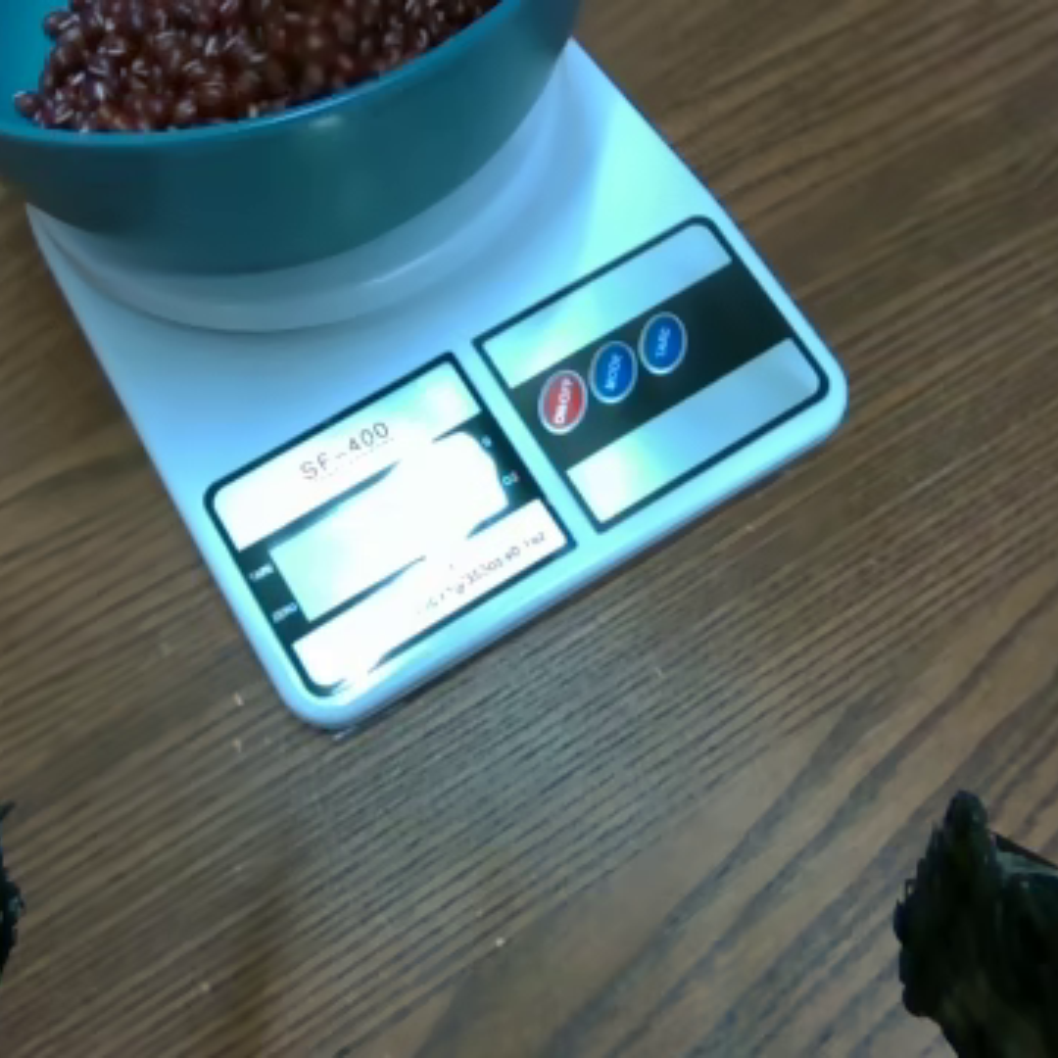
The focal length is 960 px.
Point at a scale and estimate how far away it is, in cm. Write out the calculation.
Pixel: (451, 409)
Opposite edges: (164, 483), (700, 182)
Apparent size = sqrt((700 - 164)^2 + (483 - 182)^2) = 615 px
Real size ≈ 15.2 cm
Depth = focal length * real size / apparent size = 960 * 15.2 / 615 = 23.7 cm
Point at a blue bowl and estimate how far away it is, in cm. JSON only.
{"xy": [248, 195], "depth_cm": 17.1}
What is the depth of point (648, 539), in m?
0.219
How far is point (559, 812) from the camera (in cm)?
21.1
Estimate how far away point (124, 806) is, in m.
0.217
